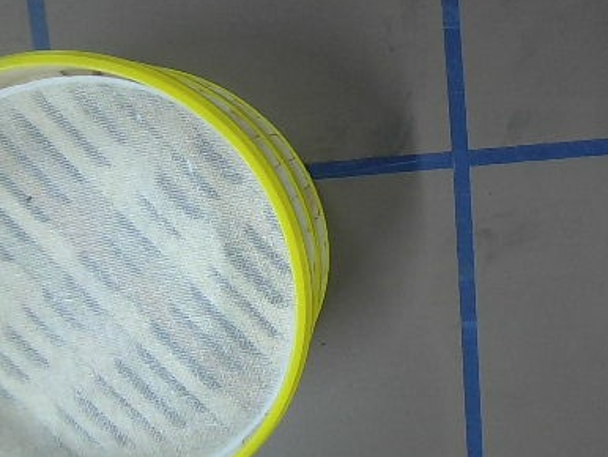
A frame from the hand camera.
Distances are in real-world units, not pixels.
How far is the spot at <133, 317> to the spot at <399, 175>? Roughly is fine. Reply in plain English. Roughly 174 mm.
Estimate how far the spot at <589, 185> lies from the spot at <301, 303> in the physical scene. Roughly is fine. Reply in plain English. roughly 208 mm
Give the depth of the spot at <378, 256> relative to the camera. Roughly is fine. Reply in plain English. 446 mm from the camera.
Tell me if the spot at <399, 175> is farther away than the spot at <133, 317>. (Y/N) Y
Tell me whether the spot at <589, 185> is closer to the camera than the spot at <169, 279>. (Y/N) N
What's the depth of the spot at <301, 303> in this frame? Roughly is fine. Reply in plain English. Somewhere near 328 mm.
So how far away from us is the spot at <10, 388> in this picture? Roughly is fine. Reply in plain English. Approximately 386 mm.
